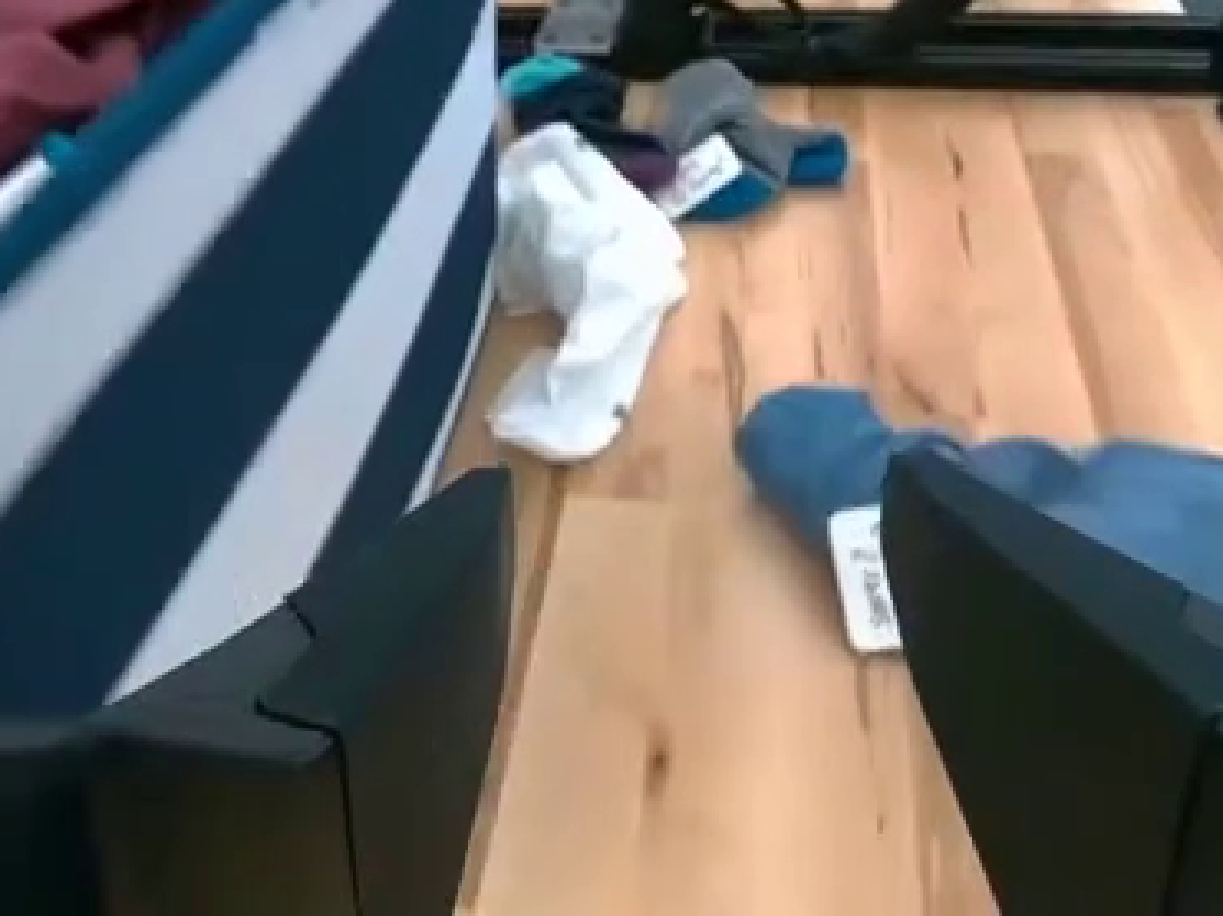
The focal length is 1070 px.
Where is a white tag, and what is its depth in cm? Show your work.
Position in the image: (855, 525)
Edge pixels: (851, 509), (875, 652)
Apparent span = √((875 - 851)² + (652 - 509)²) = 145 px
True span ≈ 5.1 cm
Distance from the camera = focal length · true span / apparent span = 1070 · 5.1 / 145 = 37.6 cm
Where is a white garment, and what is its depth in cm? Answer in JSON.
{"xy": [591, 245], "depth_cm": 49.7}
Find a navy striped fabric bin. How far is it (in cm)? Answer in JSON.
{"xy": [44, 492], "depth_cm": 17.6}
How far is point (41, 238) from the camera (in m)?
0.163
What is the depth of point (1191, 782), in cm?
6.0
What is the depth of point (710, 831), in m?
0.334
